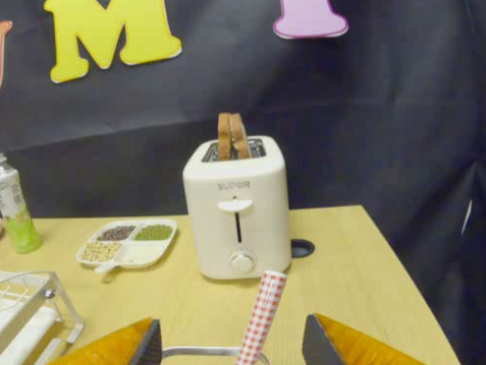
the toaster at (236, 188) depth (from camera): 337 mm
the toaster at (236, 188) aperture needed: 114 mm
